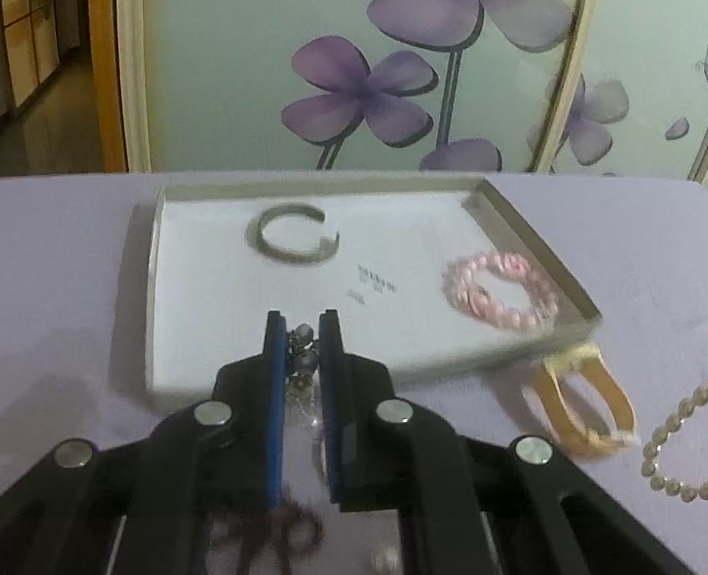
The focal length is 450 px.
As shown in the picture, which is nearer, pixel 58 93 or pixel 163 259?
pixel 163 259

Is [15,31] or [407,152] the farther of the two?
[15,31]

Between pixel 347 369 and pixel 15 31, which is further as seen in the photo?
pixel 15 31

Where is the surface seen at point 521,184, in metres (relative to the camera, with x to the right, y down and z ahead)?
(0.194, -0.111, 0.485)

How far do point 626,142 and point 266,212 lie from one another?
110.1 centimetres

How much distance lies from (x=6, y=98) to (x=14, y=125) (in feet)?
0.581

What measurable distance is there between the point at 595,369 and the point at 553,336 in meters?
0.038

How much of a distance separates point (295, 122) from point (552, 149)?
571 millimetres

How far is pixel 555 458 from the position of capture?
7.2cm

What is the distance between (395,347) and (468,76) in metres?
0.653

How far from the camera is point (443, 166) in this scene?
883 millimetres

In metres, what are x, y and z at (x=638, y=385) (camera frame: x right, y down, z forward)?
(0.214, 0.082, 0.288)

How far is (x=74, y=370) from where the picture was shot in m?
0.228

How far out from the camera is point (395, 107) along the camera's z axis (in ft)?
2.503

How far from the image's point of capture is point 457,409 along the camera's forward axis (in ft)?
0.852

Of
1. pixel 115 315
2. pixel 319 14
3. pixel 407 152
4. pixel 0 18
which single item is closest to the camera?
pixel 115 315

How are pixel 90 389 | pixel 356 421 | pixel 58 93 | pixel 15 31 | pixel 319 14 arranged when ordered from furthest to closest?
pixel 58 93
pixel 15 31
pixel 319 14
pixel 90 389
pixel 356 421

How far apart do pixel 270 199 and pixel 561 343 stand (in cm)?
25.4

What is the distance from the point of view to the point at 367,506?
72mm

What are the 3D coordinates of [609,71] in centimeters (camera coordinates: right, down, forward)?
(61.5, -46.7, 84.4)

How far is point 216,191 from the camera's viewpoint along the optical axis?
1.135 feet

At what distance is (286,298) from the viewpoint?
0.996 ft

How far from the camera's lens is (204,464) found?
2.88 inches
